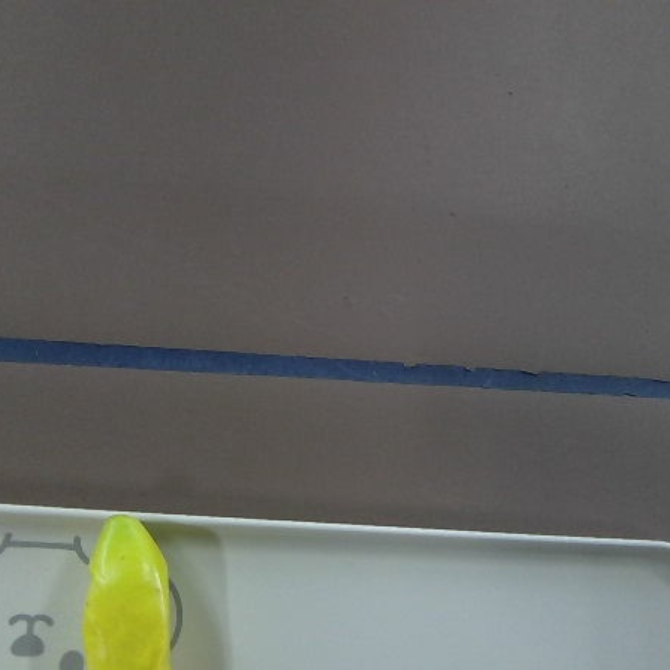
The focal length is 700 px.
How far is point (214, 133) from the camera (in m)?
0.324
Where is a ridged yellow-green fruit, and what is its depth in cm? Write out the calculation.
Pixel: (127, 628)
Edges: (85, 618), (170, 615)
Span in the image = √((170 − 85)² + (618 − 615)²) = 85 px
True span ≈ 3.0 cm
Depth = focal length × true span / span in the image = 700 × 3.0 / 85 = 24.7 cm
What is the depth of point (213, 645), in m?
0.286
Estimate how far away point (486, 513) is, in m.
0.326
